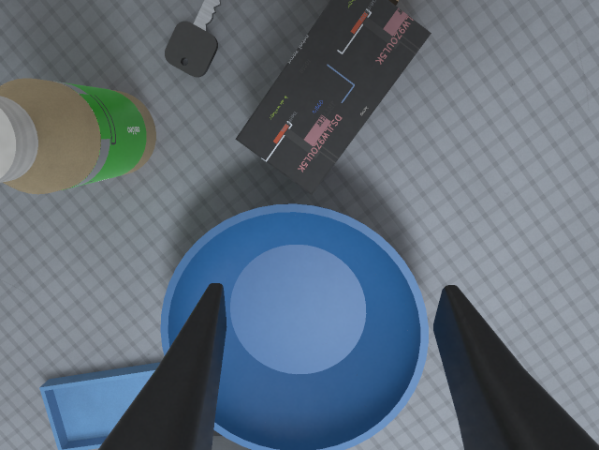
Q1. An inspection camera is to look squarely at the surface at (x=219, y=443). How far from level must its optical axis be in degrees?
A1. 5 deg.

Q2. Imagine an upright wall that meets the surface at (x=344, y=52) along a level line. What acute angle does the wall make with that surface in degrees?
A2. 90 deg.

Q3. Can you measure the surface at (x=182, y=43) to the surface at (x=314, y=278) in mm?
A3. 141 millimeters.

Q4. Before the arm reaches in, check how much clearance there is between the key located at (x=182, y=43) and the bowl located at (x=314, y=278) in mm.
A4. 78 millimeters.

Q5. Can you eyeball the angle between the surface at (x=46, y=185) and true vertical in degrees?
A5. 23 deg.

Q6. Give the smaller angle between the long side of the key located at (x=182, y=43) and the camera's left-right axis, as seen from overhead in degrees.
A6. 61 deg.

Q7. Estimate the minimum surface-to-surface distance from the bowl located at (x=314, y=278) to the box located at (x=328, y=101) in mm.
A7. 6 millimeters.

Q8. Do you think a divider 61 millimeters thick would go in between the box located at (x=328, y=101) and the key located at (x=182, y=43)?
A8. No.

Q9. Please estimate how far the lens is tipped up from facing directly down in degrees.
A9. 12 deg.

